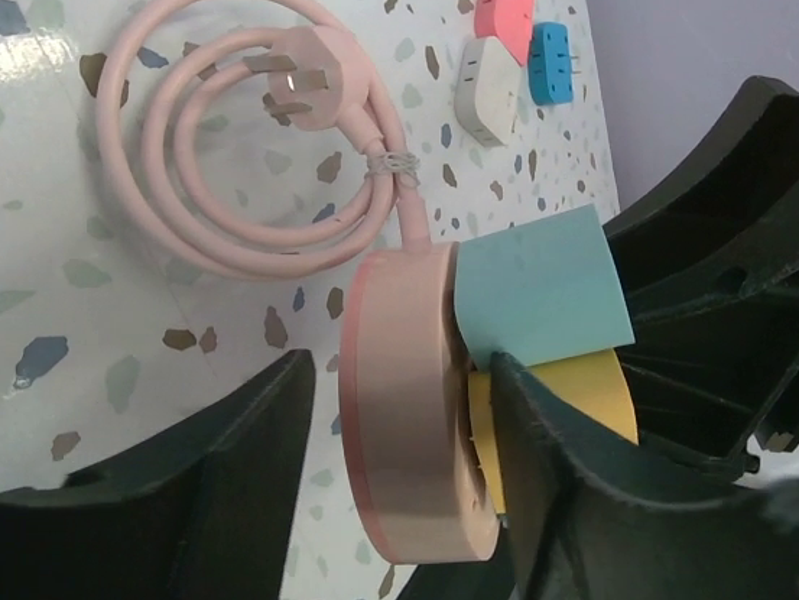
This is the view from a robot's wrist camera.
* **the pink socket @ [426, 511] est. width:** 3.3 centimeters.
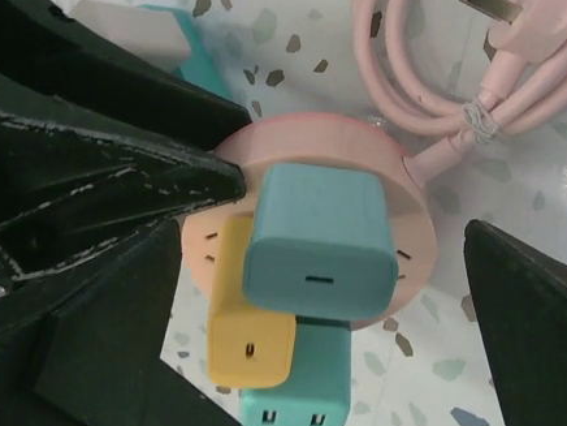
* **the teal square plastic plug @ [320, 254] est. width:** 3.9 centimeters.
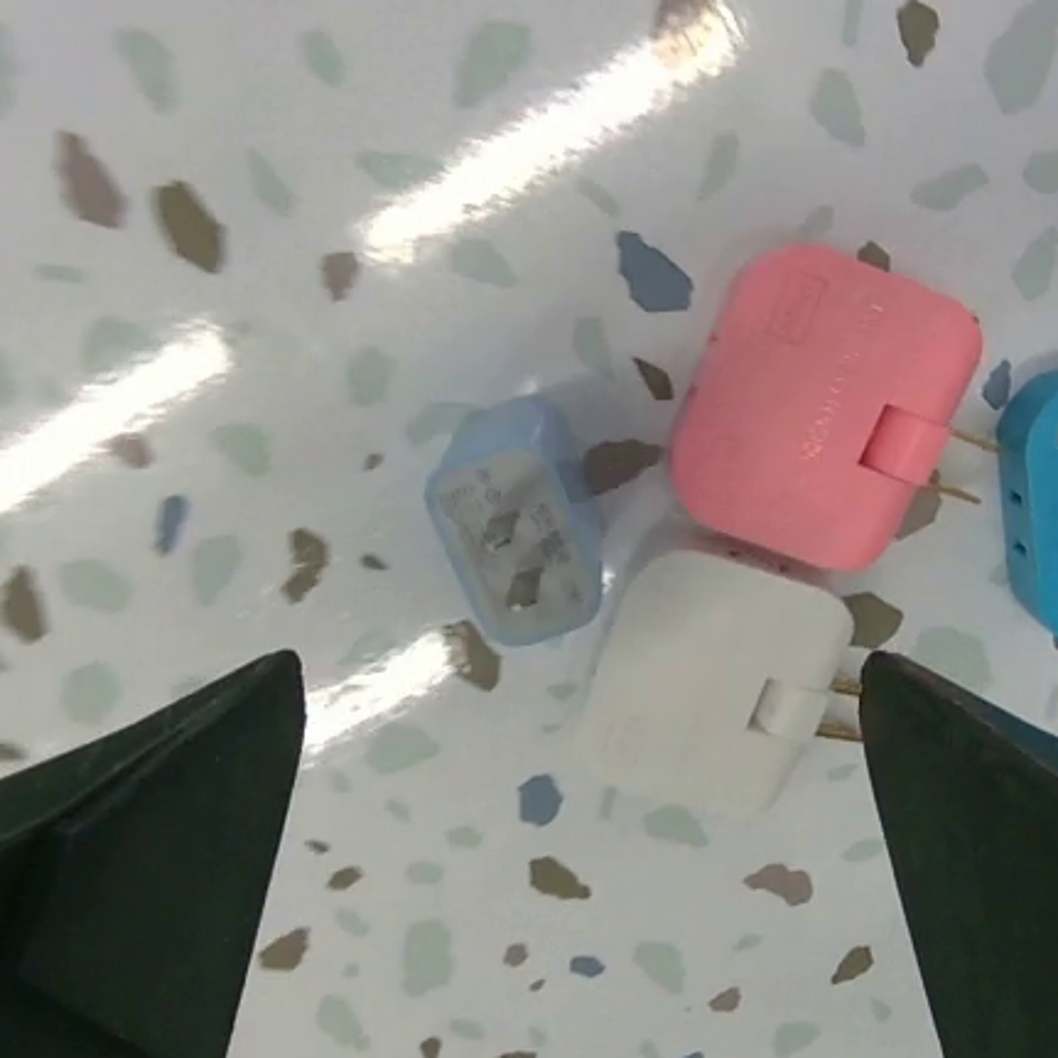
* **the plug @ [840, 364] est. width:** 5.6 centimeters.
